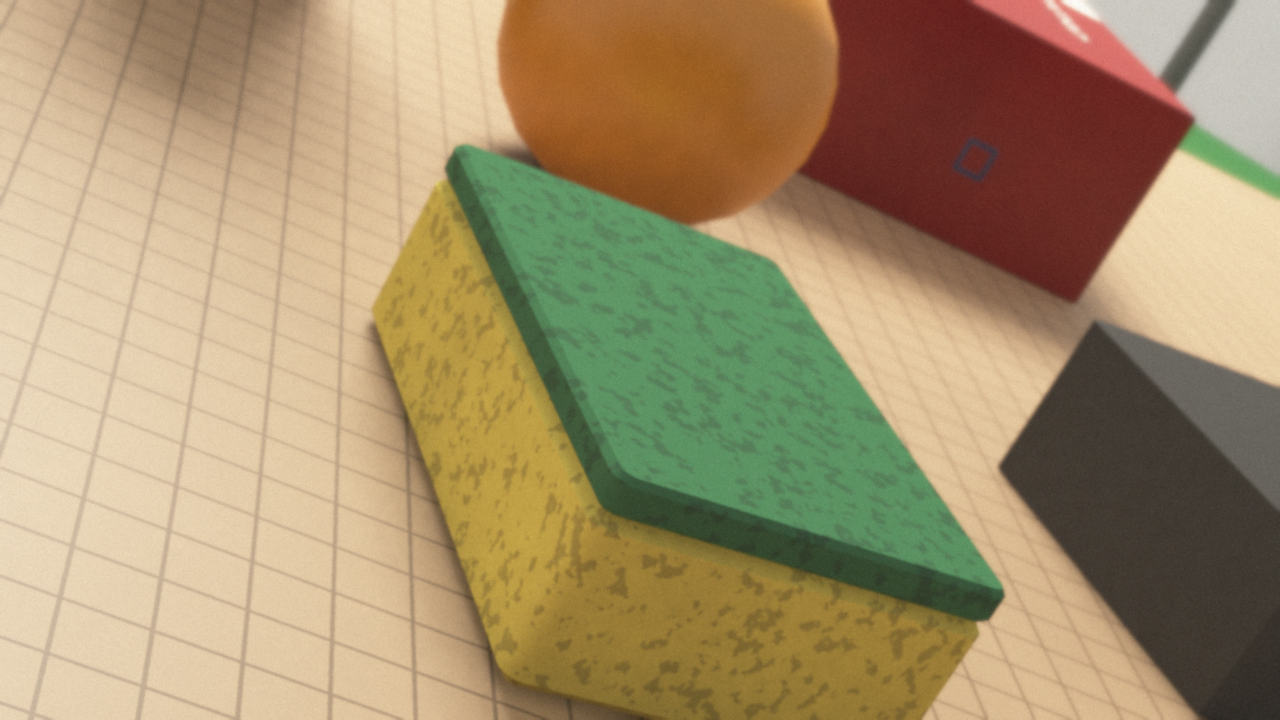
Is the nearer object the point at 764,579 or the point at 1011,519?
the point at 764,579

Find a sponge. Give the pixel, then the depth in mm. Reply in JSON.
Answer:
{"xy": [665, 465], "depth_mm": 277}

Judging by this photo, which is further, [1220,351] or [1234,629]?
[1220,351]

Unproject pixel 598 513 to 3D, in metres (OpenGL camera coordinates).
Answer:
(-0.005, -0.020, -0.272)

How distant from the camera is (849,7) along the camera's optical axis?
22.24 inches

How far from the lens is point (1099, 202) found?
0.60 meters

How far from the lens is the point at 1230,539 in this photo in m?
0.39

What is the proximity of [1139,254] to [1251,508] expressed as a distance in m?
0.34

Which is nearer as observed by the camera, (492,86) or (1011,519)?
(1011,519)

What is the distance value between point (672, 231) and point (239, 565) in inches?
4.60

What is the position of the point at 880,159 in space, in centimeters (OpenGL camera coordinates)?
(6.6, 5.5, -58.5)

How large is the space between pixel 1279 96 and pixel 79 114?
2793 mm

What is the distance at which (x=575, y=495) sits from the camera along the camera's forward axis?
27.6cm

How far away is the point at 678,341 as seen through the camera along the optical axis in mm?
319

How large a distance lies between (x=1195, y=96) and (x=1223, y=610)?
2741 mm

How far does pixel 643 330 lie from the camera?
1.036 ft

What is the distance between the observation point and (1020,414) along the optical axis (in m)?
0.50

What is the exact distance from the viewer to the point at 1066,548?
43.0cm
